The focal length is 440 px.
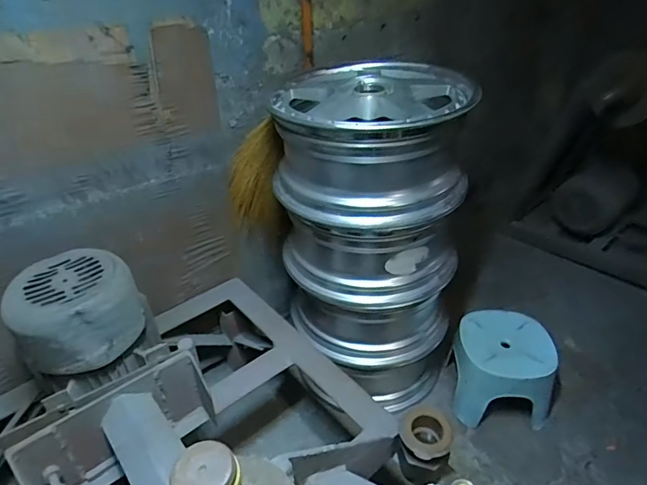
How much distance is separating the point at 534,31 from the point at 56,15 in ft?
4.622

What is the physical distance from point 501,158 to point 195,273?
127.7 cm

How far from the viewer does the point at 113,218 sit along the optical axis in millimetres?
912

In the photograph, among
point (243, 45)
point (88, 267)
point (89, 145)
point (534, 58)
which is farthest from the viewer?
point (534, 58)

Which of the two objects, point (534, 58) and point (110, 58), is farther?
point (534, 58)

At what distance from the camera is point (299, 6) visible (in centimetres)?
97.8

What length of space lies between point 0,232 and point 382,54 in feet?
3.147

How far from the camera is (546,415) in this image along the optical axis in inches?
42.09

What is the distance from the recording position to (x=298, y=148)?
33.90 inches

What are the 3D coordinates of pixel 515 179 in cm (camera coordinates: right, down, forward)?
(75.3, -24.5, 173.9)

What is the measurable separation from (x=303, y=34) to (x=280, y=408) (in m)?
0.942

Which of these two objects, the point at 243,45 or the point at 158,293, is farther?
the point at 158,293

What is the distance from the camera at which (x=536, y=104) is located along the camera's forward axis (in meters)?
1.578

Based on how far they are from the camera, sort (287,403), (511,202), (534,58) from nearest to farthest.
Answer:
(287,403)
(534,58)
(511,202)

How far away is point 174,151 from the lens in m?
0.934

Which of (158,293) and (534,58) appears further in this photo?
(534,58)

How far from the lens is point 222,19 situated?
898 mm

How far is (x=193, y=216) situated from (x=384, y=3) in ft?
2.360

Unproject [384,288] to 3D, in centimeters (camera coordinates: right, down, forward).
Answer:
(13.2, 10.0, 96.3)

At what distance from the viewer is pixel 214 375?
48.49 inches

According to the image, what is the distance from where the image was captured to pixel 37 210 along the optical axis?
0.804 metres

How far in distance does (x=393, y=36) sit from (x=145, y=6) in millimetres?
651

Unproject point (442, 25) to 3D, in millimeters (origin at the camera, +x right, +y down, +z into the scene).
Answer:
(442, -804, 1647)
